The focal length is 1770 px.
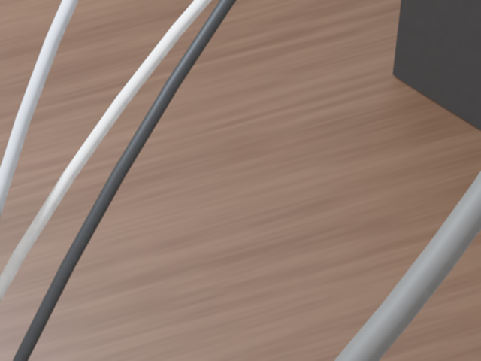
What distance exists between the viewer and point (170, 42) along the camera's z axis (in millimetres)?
555

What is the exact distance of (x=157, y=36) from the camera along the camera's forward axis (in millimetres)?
871

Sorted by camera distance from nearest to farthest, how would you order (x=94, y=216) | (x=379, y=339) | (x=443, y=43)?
(x=94, y=216) < (x=379, y=339) < (x=443, y=43)

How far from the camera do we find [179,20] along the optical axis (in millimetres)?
555

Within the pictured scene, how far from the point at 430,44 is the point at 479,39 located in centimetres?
3.4

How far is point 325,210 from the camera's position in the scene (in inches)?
32.14

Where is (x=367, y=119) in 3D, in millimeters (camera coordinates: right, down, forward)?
(60, -29, 844)

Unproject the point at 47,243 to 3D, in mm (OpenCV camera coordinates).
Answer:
(-88, 29, 808)

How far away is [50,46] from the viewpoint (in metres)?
0.545

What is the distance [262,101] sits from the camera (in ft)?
2.788

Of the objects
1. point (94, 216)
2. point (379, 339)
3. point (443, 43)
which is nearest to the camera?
point (94, 216)

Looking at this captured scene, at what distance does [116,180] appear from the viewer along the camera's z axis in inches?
20.02

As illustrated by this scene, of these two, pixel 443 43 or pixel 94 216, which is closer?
pixel 94 216

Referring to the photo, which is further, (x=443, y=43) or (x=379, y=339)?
(x=443, y=43)

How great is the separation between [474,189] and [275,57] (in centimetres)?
27.0

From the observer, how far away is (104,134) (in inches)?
21.88

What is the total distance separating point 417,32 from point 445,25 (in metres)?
0.021

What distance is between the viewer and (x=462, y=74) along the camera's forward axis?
0.816 meters

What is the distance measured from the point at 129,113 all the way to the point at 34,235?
292 mm

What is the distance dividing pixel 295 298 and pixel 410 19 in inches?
5.48

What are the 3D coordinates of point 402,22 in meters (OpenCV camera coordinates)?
(0.075, -0.073, 0.819)

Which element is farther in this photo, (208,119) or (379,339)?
(208,119)

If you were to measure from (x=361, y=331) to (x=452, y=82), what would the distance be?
0.249 metres
